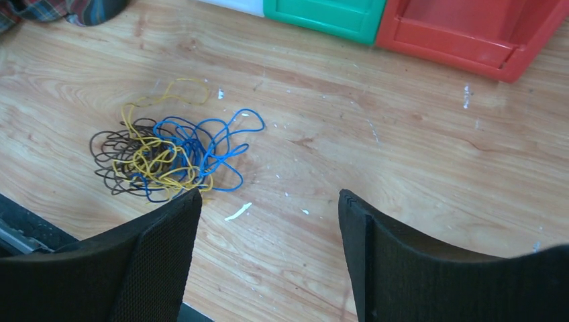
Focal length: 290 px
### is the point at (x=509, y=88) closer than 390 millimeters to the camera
Yes.

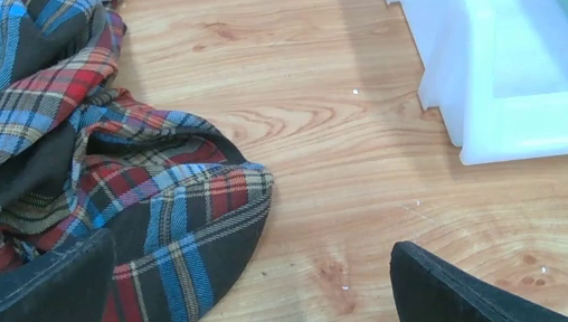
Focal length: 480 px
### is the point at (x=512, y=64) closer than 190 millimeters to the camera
No.

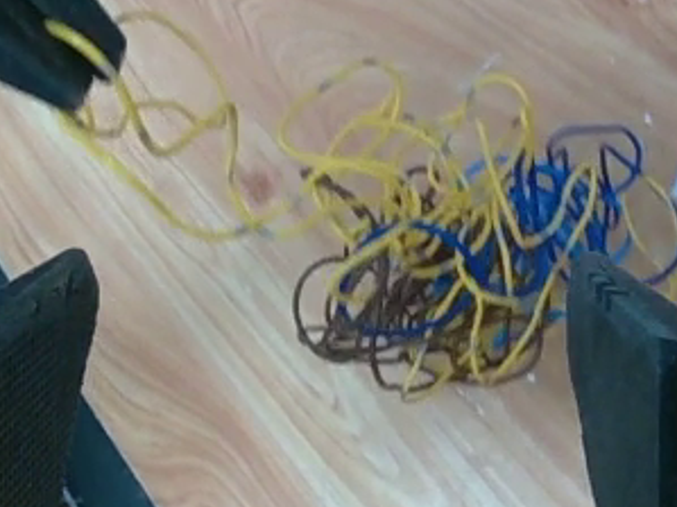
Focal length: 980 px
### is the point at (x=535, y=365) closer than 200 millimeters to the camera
No.

